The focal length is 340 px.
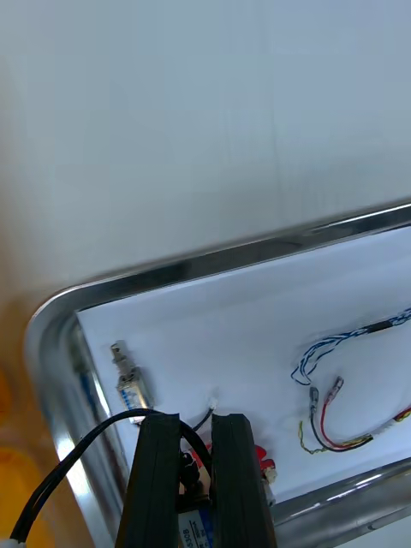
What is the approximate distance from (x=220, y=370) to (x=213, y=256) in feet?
0.30

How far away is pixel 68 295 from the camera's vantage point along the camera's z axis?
169 millimetres

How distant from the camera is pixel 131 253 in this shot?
0.653ft

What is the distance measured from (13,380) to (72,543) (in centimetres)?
13.7

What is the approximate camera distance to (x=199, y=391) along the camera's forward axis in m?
0.23

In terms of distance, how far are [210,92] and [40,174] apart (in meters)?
0.10

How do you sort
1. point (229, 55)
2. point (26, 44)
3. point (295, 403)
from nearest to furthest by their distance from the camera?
point (26, 44), point (229, 55), point (295, 403)

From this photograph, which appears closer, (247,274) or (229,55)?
(229,55)

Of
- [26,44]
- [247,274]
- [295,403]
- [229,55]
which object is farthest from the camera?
[295,403]

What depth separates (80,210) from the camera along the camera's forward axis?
0.19 meters

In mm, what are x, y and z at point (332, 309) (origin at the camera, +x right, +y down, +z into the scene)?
(96, 31, 239)

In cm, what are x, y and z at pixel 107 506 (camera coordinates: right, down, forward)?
(-5.8, 15.4, 21.3)

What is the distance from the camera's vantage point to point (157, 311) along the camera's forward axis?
0.688 feet

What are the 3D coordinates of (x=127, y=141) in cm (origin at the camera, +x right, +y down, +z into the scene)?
(-3.8, -6.8, 18.3)

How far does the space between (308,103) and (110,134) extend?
0.12m

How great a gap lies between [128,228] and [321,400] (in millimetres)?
195

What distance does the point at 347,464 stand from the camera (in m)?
0.28

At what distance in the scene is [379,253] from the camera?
23.6cm

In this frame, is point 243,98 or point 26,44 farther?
point 243,98

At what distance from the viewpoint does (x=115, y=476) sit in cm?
22.7

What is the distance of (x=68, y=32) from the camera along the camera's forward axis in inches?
6.49

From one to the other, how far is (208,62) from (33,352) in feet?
0.59

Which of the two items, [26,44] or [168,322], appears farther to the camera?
[168,322]
